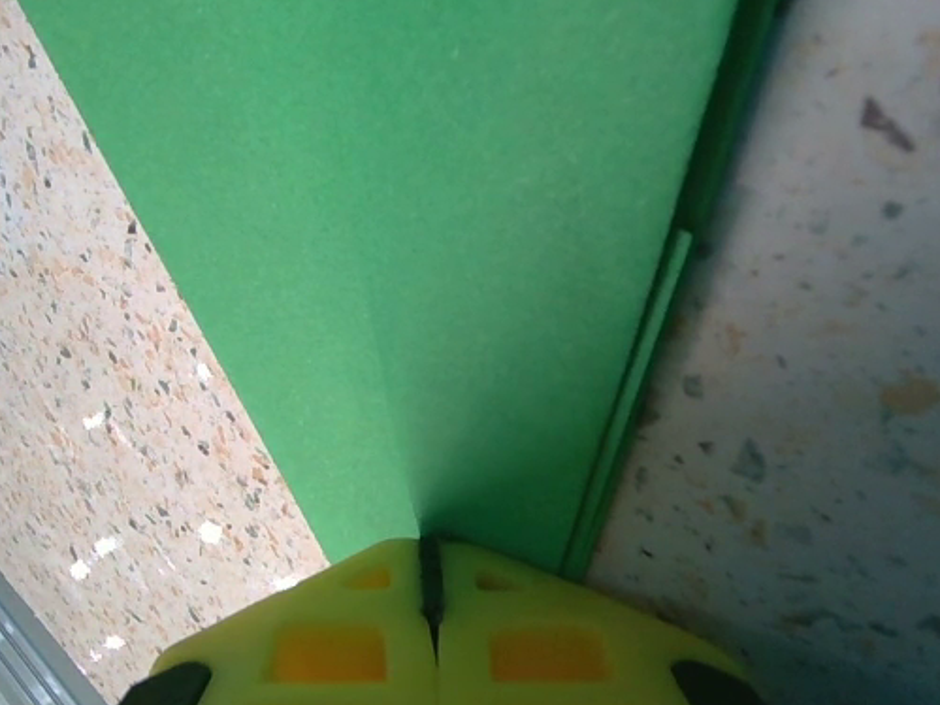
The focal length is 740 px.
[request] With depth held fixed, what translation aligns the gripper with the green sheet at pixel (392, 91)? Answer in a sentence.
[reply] Jog 1 cm left and 6 cm up.
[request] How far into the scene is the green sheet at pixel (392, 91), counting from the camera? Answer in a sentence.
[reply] The camera is 7 cm from the green sheet at pixel (392, 91).
